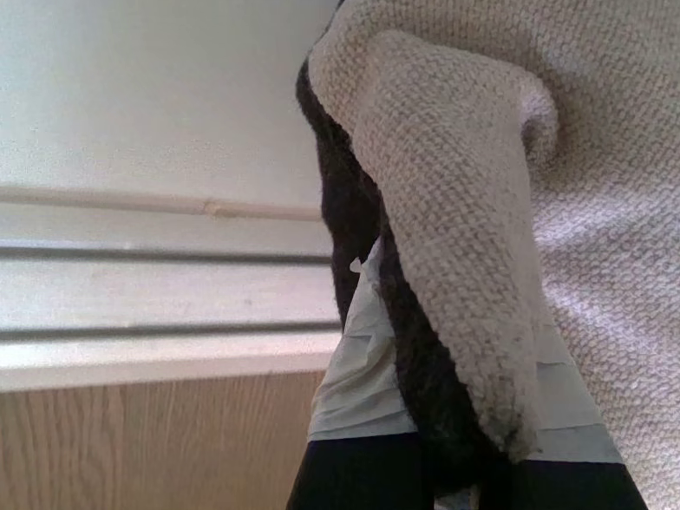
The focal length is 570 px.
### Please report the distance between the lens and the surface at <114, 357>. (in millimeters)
267

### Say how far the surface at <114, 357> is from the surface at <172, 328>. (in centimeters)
2.8

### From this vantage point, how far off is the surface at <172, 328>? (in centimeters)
27.3

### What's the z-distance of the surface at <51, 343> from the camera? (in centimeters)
25.4

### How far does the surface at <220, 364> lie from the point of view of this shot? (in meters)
0.289

